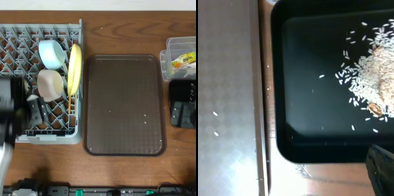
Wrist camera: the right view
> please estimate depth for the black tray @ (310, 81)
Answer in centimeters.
From the lens, the black tray @ (310, 81) is about 23.1 centimetres away.
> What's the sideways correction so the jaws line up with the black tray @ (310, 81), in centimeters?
The lateral move that lines the hand up with the black tray @ (310, 81) is 4.4 centimetres to the right.
